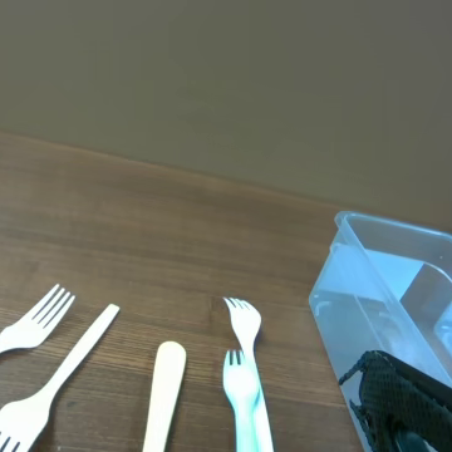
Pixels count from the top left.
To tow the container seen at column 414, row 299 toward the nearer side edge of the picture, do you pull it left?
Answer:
No.
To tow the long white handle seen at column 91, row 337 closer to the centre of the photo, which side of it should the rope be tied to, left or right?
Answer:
Right.
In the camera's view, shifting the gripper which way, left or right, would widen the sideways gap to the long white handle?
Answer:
Right.
